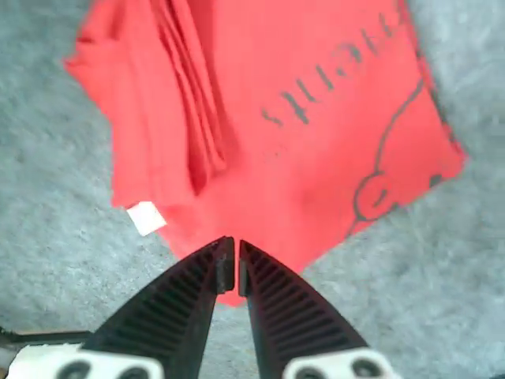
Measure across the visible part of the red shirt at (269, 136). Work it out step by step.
Actual span ≈ 16.9 cm
Edges: (112, 136), (453, 136)
Span in pixels = 453 - 112 = 341 px
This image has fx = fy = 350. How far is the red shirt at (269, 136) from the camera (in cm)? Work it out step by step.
Distance = focal length · actual span / span in pixels = 350 · 16.9 / 341 = 17.3 cm
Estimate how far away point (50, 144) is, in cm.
18.9
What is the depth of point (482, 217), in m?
0.20
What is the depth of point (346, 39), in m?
0.16
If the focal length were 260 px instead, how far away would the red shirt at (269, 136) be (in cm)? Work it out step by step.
Distance = focal length · actual span / span in pixels = 260 · 16.9 / 341 = 12.9 cm
